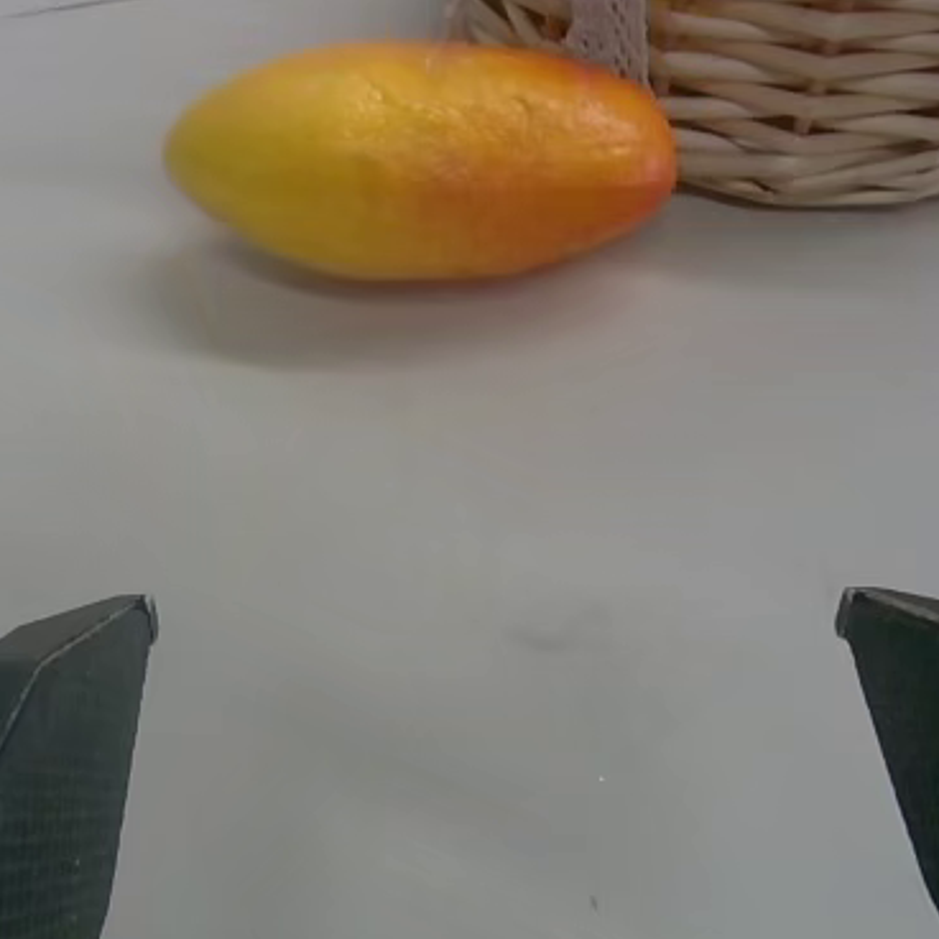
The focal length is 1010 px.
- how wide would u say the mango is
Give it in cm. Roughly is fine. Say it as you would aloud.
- Five centimetres.
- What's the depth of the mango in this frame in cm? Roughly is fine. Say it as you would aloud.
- Twenty-one centimetres.
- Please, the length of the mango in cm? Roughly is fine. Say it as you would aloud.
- Eleven centimetres.
